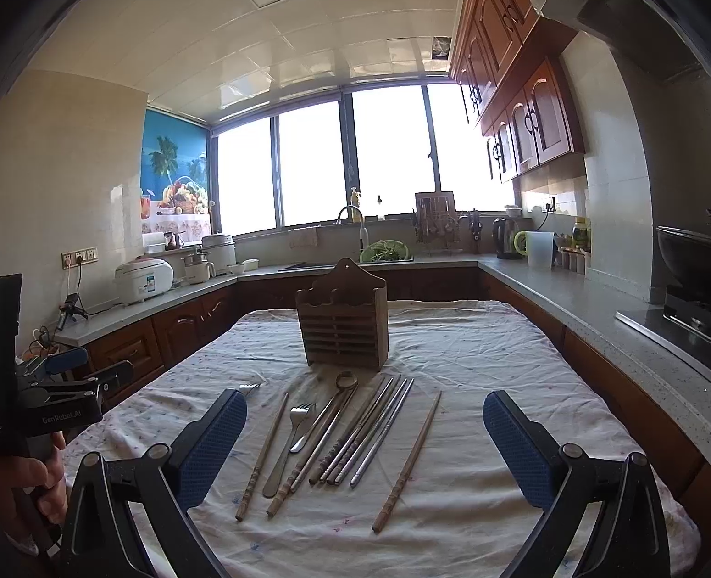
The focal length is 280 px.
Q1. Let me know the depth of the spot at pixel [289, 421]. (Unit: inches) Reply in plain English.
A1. The spot at pixel [289, 421] appears at a camera distance of 13.4in.

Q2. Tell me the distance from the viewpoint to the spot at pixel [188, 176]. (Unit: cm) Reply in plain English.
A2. The depth of the spot at pixel [188, 176] is 202.2cm.

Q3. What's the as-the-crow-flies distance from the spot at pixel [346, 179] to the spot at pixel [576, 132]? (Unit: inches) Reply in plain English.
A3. The distance from the spot at pixel [346, 179] to the spot at pixel [576, 132] is 69.4in.

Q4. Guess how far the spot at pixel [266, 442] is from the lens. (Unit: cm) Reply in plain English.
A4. From where the picture was taken, the spot at pixel [266, 442] is about 29.3cm away.

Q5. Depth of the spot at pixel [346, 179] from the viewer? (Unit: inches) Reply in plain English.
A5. The camera sees the spot at pixel [346, 179] at a depth of 85.3in.

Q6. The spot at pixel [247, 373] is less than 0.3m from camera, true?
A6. no

